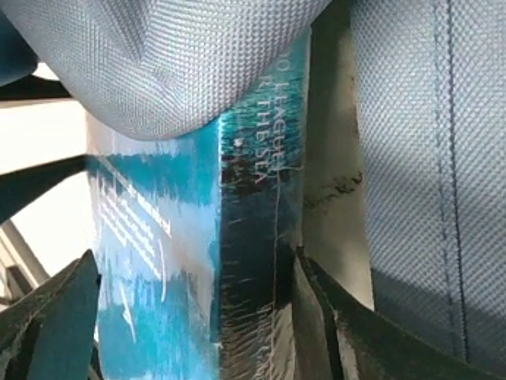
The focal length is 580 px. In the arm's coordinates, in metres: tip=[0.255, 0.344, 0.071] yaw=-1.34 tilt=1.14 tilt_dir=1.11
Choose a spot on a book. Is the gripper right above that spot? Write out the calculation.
Book: at (198, 210)
Going straight down, the gripper lands at: (190, 271)
Gap right in the picture ~ 0.008 m
Gap up in the picture ~ 0.019 m
Picture right, in the arm's axes = (cos(yaw), sin(yaw)) = (cos(-1.34), sin(-1.34)) = (0.229, -0.973)
Picture up, in the arm's axes = (-sin(yaw), cos(yaw)) = (0.973, 0.229)
Move = gap right * picture right + gap up * picture up = 0.008 * (0.229, -0.973) + 0.019 * (0.973, 0.229) = (0.020, -0.003) m
New position = tip + move = (0.255, 0.344) + (0.020, -0.003) = (0.275, 0.341) m
Length of the move = sqrt(0.020**2 + (-0.003)**2) = 0.02022 m
Lined up (within 0.02 m)? 0.02022 >= 0.02, so no
